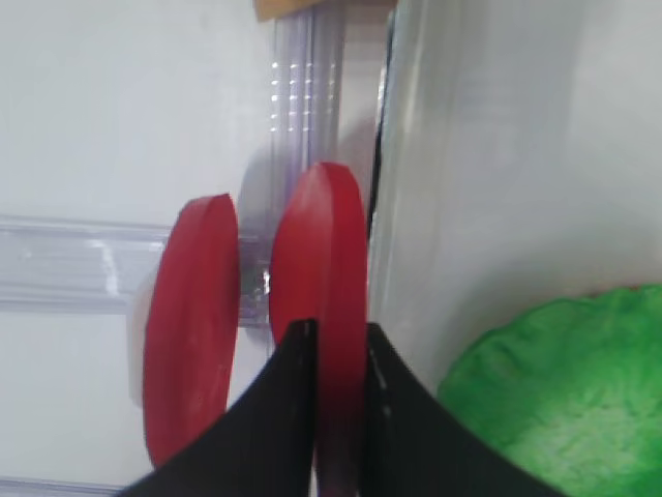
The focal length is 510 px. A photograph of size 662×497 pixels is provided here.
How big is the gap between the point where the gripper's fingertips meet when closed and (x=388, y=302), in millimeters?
72

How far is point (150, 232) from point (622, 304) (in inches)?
6.29

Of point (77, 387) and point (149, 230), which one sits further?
point (77, 387)

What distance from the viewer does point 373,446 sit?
0.258 ft

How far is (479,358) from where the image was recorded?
0.172 m

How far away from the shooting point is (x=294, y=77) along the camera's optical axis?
0.163m

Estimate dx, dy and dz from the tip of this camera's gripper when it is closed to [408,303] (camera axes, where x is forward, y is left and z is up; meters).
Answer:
(0.069, -0.027, -0.002)

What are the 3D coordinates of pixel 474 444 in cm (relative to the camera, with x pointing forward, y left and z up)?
(7.0, -1.9, -3.0)

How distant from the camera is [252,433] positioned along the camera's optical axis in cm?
7.3

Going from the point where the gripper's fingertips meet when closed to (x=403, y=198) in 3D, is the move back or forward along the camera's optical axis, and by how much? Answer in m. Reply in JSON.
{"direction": "forward", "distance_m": 0.055}

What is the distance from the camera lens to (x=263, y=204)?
179mm

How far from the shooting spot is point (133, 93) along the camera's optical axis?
0.548ft

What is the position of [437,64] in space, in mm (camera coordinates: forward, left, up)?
(160, -33, 50)

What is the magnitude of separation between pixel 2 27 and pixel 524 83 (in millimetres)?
166

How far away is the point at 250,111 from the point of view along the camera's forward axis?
168 millimetres

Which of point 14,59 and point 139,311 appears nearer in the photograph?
point 14,59

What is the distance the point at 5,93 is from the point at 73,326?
8.9 cm

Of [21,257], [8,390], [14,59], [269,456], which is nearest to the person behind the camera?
[269,456]

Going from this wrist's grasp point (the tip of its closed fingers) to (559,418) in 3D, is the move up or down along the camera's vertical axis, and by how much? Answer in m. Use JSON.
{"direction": "down", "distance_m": 0.040}

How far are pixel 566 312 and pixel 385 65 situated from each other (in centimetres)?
9.7

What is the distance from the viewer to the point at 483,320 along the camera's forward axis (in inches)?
7.53

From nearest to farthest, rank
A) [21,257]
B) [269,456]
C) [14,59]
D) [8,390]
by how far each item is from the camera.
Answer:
[269,456]
[14,59]
[21,257]
[8,390]

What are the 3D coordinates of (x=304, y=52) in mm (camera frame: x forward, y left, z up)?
(161, 9, 55)

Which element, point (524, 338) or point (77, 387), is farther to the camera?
point (77, 387)

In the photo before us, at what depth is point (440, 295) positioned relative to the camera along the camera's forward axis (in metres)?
0.189

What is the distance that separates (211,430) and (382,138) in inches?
4.58

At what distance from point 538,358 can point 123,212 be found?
0.498 ft
